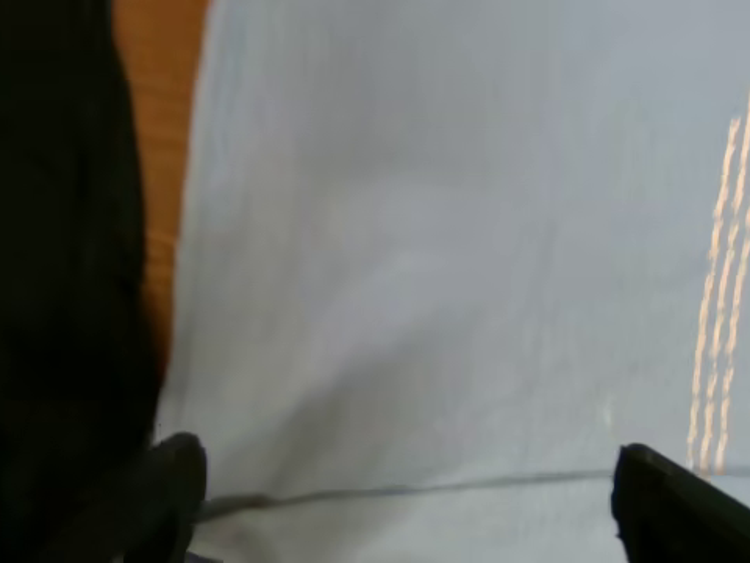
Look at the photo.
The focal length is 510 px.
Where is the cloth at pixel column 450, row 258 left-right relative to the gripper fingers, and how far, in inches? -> right by 0.7 in
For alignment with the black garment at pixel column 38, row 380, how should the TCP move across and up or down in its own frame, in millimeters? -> left by 144 mm, down by 47 mm
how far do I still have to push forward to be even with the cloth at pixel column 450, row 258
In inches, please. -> about 5.6 in
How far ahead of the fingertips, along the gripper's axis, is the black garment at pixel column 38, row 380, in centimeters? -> about 8.7 cm
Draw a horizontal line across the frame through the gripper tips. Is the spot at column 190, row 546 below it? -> yes
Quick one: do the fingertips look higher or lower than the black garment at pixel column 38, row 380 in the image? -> lower
